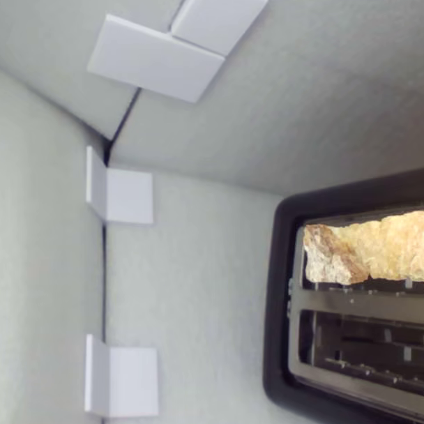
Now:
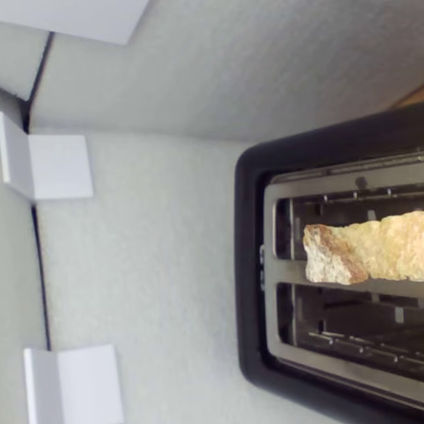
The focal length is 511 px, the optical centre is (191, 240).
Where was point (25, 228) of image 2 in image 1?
[96, 242]
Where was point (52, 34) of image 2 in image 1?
[139, 89]
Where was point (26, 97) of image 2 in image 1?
[110, 137]
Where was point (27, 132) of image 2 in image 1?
[107, 165]
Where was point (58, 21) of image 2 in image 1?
[146, 80]
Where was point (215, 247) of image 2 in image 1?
[250, 281]
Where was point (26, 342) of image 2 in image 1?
[88, 329]
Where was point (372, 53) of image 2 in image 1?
[402, 128]
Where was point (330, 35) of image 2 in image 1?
[365, 110]
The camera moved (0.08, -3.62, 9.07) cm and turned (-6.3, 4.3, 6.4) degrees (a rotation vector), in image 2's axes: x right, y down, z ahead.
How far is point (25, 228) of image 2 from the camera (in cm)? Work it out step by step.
Match in image 1: (96, 242)
Lens distortion: small
With the camera's turn undone = (96, 242) rotated by (6.3, -4.3, -6.4) degrees = (53, 198)
Shift in y = 198 - 228 = -30 px
Pixels from centre = 198 - 240 = -42 px
Depth = (focal length × move down - pixels from centre × move ahead) / shift = (511 × (-3.62) - (-42) × 9.07) / (-30) = (-1849.82 - (-380.94)) / (-30) = -1468.88 / (-30) = 49.0 cm
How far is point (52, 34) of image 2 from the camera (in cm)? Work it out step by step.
Match in image 1: (139, 89)
Lens distortion: small
With the camera's turn undone = (139, 89) rotated by (6.3, -4.3, -6.4) degrees = (76, 33)
Shift in x = 76 - 52 = 24 px
Pixels from centre = 76 - 191 = -115 px
Depth = (focal length × move right - pixels from centre × move ahead) / shift = (511 × 0.08 - (-115) × 9.07) / 24 = (40.88 - (-1043.05)) / 24 = 1083.93 / 24 = 45.2 cm
